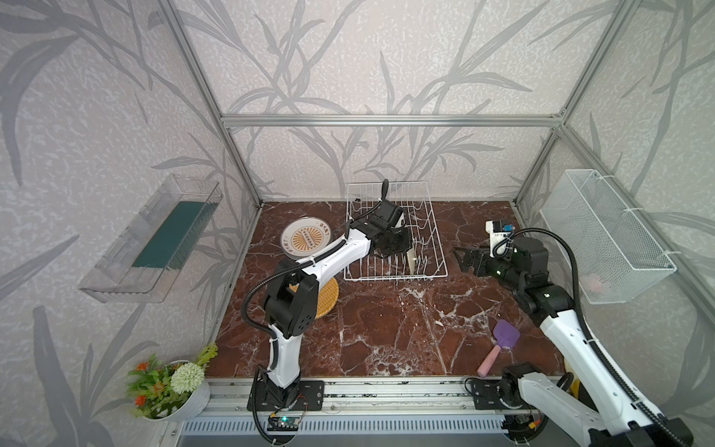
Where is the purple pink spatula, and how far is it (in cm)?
(507, 335), 85.6 cm
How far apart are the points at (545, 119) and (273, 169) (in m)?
1.05
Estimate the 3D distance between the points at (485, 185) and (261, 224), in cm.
99.2
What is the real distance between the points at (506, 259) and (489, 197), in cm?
69.2
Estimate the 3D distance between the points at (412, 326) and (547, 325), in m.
0.44
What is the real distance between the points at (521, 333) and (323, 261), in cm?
70.2
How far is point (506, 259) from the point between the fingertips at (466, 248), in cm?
13.2
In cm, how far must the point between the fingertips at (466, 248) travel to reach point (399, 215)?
21.7
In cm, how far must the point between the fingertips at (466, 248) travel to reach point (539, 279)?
22.5
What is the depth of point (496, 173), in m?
1.18
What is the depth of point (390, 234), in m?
0.77
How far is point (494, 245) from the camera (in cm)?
66.6
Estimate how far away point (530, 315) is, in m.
0.56
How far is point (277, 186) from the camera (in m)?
1.22
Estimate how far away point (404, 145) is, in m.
1.07
